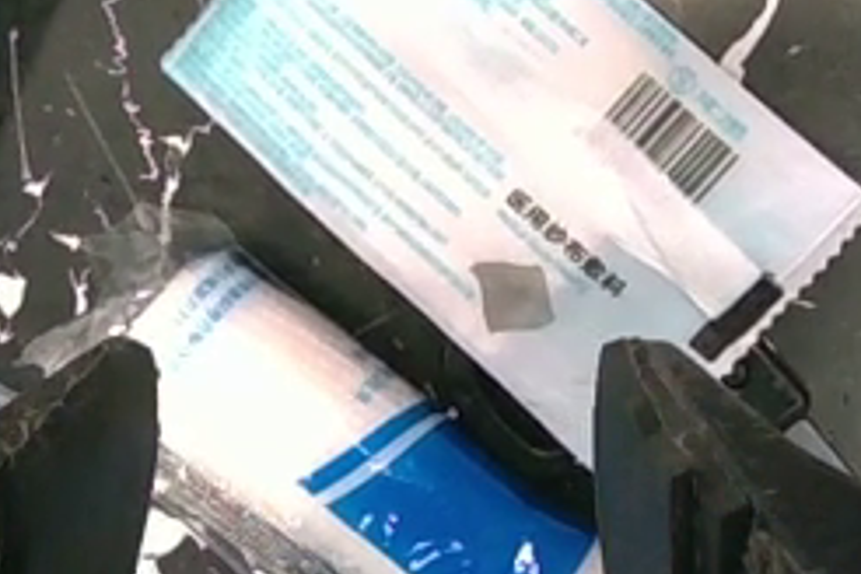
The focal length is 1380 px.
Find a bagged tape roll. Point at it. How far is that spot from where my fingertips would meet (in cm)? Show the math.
Where the fingertips would meet: pixel (371, 364), depth ≈ 14.9 cm
Bagged tape roll: pixel (278, 407), depth ≈ 20.4 cm
Forward = object depth - fingertip depth = 20.4 - 14.9 = 5.5 cm
Right of the fingertips ≈ -1.7 cm
Down from the fingertips ≈ 1.3 cm
Straight-line distance = √(forward² + right² + down²) = √(5.5² + (-1.7)² + 1.3²) = 5.9 cm
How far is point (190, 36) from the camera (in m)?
0.223
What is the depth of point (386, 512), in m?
0.201
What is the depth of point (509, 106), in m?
0.208
